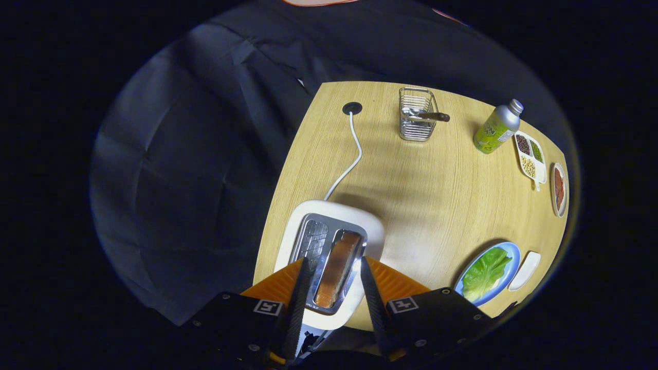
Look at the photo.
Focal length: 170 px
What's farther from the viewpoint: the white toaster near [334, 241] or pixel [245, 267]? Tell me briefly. Pixel [245, 267] is deeper.
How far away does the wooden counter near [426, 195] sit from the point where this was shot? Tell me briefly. Somewhere near 31.5 cm.
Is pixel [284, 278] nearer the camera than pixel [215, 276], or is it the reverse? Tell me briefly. Closer: pixel [284, 278]
